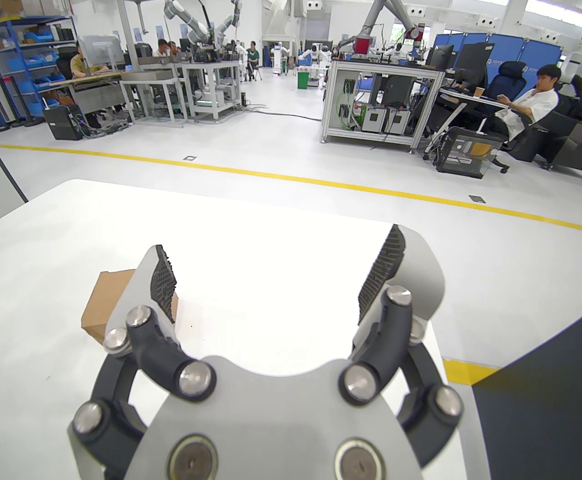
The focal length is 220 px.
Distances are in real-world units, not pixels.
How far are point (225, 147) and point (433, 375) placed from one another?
2.976 m

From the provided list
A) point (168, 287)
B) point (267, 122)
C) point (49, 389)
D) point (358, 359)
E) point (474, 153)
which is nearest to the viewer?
point (358, 359)

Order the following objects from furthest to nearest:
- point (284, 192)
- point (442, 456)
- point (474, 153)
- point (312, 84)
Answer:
1. point (312, 84)
2. point (474, 153)
3. point (284, 192)
4. point (442, 456)

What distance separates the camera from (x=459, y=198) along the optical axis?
6.298 feet

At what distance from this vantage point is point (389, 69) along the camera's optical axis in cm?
230.3

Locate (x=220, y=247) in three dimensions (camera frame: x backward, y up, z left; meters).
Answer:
(-0.460, -0.027, 0.125)

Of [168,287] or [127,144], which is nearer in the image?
[168,287]

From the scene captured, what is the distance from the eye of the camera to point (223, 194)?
73.50 inches

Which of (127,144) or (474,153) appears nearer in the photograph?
(474,153)

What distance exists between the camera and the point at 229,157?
248.5cm

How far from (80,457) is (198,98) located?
171.32 inches

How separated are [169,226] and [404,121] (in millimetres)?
3030

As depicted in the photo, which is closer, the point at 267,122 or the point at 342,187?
the point at 342,187

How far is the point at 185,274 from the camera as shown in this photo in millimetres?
407

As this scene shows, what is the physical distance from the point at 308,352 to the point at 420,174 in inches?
101.68

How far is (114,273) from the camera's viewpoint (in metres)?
0.294

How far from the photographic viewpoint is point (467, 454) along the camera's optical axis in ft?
2.165

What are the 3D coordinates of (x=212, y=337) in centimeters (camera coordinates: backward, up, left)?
(-31.9, -15.0, 9.8)

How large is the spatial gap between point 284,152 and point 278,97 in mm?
3102

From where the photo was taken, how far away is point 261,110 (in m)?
4.124

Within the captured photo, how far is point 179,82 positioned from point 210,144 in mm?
1387

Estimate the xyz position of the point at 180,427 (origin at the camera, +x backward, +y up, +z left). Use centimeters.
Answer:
(-5.1, -4.6, 2.4)

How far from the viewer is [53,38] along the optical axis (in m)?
3.002
